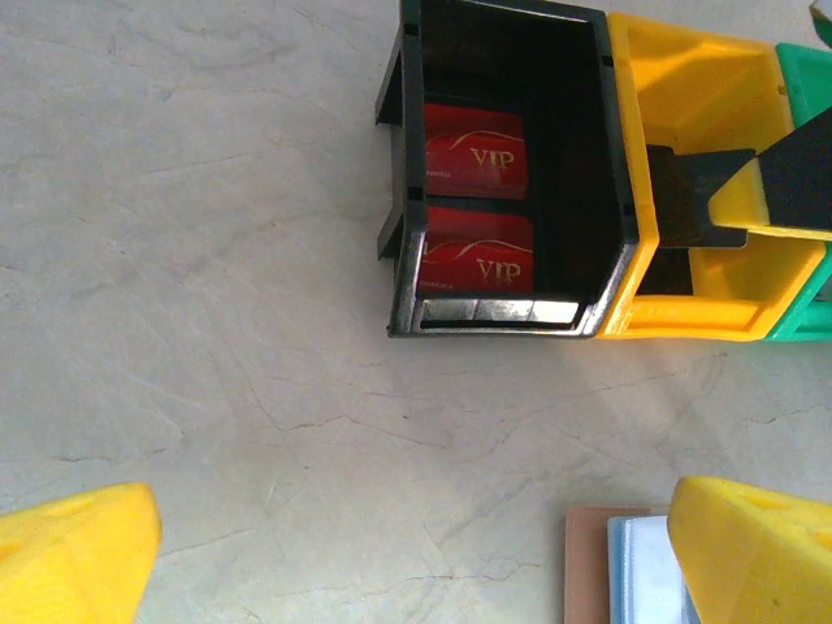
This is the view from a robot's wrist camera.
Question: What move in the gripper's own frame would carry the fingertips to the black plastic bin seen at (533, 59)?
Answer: Right by 7.6 cm, up by 7.6 cm and forward by 27.7 cm

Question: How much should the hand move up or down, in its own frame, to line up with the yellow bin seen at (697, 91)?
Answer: Up by 5.8 cm

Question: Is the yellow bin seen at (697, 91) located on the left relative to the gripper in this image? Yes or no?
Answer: No

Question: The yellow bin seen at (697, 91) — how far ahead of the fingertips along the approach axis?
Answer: 30.2 cm

